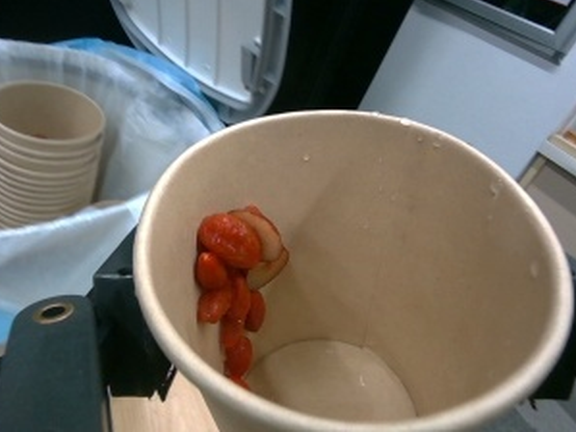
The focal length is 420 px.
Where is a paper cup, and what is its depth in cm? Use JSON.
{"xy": [411, 338], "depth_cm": 12.7}
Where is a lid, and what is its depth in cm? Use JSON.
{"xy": [207, 18], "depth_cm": 26.0}
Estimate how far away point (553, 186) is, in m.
1.271
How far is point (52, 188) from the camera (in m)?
0.287
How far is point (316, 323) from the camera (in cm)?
15.5
